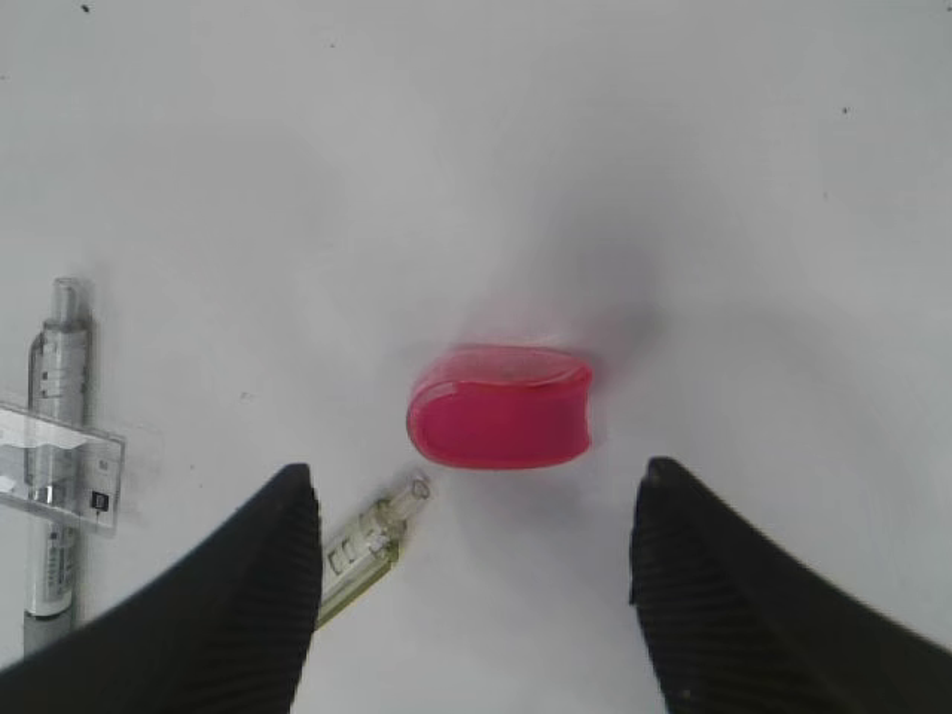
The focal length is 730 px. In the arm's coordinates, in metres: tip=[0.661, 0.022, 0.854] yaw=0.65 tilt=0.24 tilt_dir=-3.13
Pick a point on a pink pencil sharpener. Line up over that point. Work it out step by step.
Pink pencil sharpener: at (502, 406)
Spot straight below the gripper: (497, 413)
Offset right in the picture ≈ 0.001 m
Offset up in the picture ≈ 0.002 m
Picture right, in the arm's axes = (cos(yaw), sin(yaw)) = (cos(0.65), sin(0.65)) = (0.796, 0.605)
Picture up, in the arm's axes = (-sin(yaw), cos(yaw)) = (-0.605, 0.796)
Move = offset right · picture right + offset up · picture up = 0.001 · (0.796, 0.605) + 0.002 · (-0.605, 0.796) = (0.000, 0.002) m
New position = tip + move = (0.661, 0.022) + (0.000, 0.002) = (0.661, 0.024) m
Length of the move = √(0.000² + 0.002²) = 0.002 m
Lined up to begin with (within 0.02 m)? 0.002 < 0.02, so yes
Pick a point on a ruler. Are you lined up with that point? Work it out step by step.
Ruler: at (60, 463)
Spot straight below the gripper: (497, 413)
Offset right in the picture ≈ -0.119 m
Offset up in the picture ≈ -0.031 m
Picture right, in the arm's axes = (cos(yaw), sin(yaw)) = (cos(0.65), sin(0.65)) = (0.796, 0.605)
Picture up, in the arm's axes = (-sin(yaw), cos(yaw)) = (-0.605, 0.796)
Move = offset right · picture right + offset up · picture up = -0.119 · (0.796, 0.605) + (-0.031) · (-0.605, 0.796) = (-0.076, -0.097) m
New position = tip + move = (0.661, 0.022) + (-0.076, -0.097) = (0.585, -0.075) m
Length of the move = √((-0.076)² + (-0.097)²) = 0.123 m
Lined up (within 0.02 m)? 0.123 ≥ 0.02, so no
